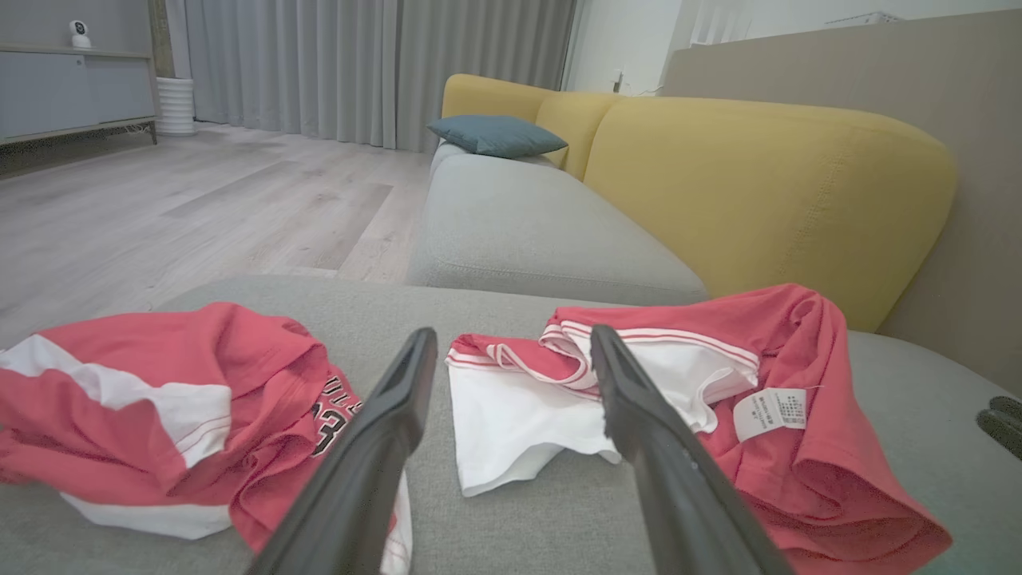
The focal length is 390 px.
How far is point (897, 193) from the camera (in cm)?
59.1
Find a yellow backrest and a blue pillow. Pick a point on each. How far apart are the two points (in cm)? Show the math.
Yellow backrest: at (758, 175), depth ≈ 70.6 cm
Blue pillow: at (496, 135), depth ≈ 162.5 cm
Gap across the image ≈ 69.9 cm
Depth gap = 162.5 - 70.6 = 91.9 cm
Distance = sqrt(gap across the image^2 + depth gap^2) = sqrt(69.9^2 + 91.9^2) = 115.5 cm
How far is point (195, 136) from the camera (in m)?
2.65
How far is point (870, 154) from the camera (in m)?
0.57
